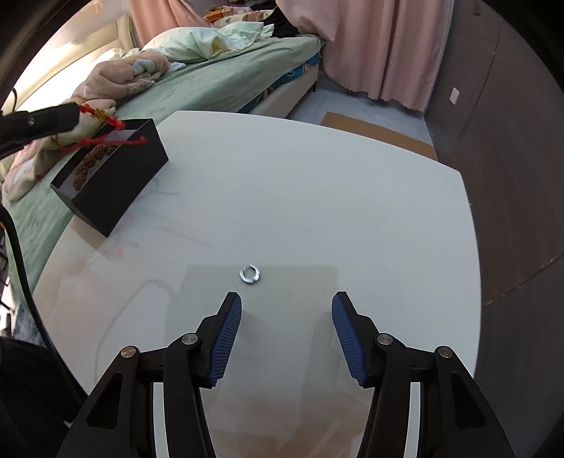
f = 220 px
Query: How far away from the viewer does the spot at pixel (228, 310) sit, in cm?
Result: 9.6 cm
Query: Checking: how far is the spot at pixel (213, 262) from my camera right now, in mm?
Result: 149 mm
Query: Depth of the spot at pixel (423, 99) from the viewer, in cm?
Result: 98.6 cm
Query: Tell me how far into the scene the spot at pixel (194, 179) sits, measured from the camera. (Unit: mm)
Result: 193 mm
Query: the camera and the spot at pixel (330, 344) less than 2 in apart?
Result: no
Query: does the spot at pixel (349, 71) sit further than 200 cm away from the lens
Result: no
